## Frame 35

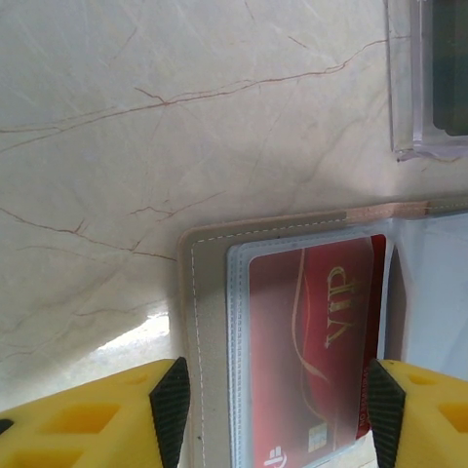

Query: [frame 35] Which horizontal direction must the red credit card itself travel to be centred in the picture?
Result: left
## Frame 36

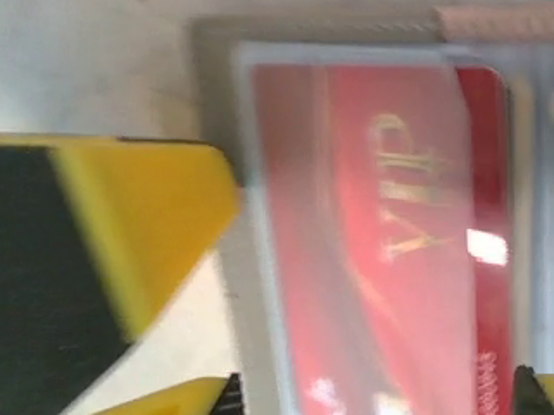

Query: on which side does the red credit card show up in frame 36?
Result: right
